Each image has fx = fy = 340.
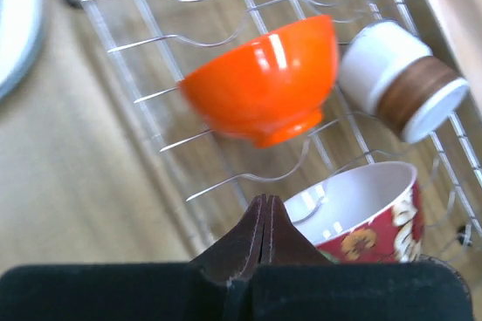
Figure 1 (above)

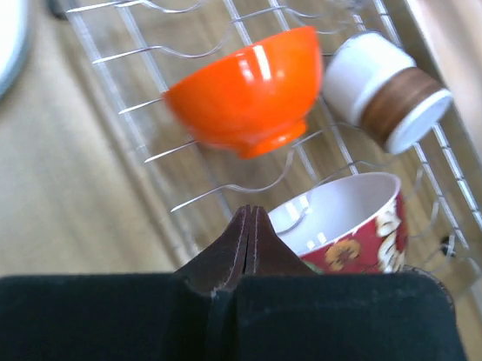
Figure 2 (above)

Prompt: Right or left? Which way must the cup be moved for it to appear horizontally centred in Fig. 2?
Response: left

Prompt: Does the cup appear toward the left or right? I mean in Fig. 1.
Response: right

